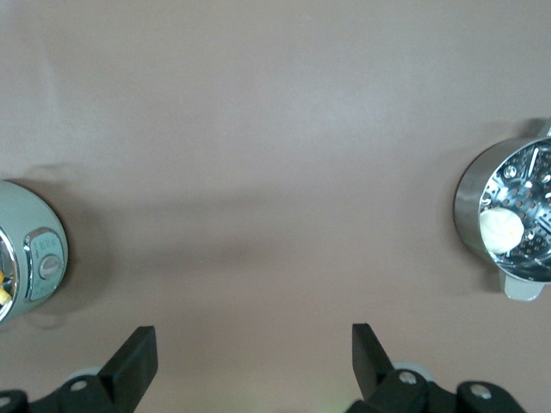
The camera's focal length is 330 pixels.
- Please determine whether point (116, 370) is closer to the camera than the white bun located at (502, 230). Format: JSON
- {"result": true}
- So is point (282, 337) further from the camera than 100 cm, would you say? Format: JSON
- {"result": false}
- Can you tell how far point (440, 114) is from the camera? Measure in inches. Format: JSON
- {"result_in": 22.2}
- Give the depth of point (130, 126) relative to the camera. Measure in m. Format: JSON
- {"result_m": 0.584}
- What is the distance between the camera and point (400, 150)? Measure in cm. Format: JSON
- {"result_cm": 57.6}
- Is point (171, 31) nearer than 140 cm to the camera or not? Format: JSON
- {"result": true}
